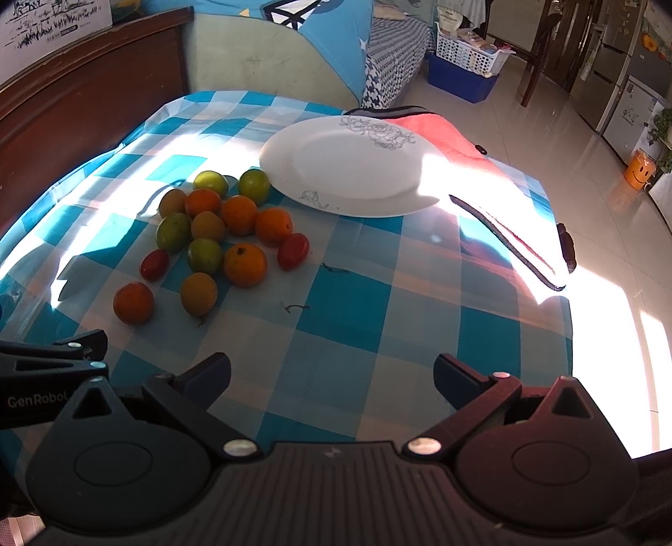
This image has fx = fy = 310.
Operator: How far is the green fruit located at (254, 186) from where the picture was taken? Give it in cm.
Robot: It's roughly 25.5 cm from the lens.
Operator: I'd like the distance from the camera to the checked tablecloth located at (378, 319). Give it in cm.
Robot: Depth: 21.4 cm.
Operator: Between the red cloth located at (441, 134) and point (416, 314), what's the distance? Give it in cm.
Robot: Approximately 25.6 cm.
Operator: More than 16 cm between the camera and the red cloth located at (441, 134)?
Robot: Yep.
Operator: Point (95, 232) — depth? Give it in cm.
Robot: Close to 24.4 cm.
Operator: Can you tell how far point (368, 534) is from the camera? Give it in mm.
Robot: It's about 35 mm away.
